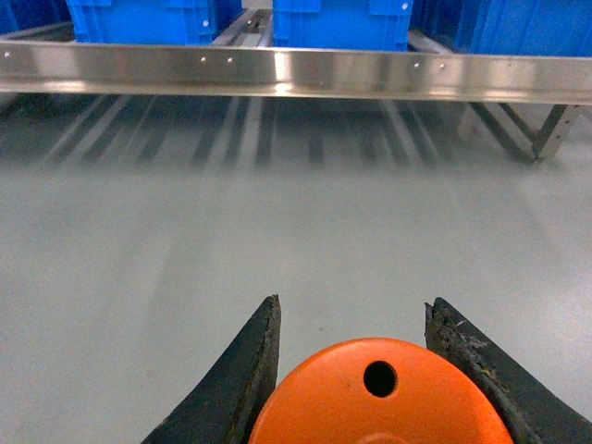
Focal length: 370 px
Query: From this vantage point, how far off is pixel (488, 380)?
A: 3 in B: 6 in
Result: A
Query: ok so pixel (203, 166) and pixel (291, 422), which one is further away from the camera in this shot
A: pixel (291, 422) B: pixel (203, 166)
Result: B
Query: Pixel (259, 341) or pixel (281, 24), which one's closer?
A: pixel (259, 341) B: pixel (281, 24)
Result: A
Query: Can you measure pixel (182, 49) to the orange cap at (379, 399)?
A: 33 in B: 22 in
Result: A
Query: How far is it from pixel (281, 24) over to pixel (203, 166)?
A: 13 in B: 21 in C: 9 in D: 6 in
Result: B
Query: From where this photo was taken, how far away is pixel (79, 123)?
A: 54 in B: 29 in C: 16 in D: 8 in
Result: A
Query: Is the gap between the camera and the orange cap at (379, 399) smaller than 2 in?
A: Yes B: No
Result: B
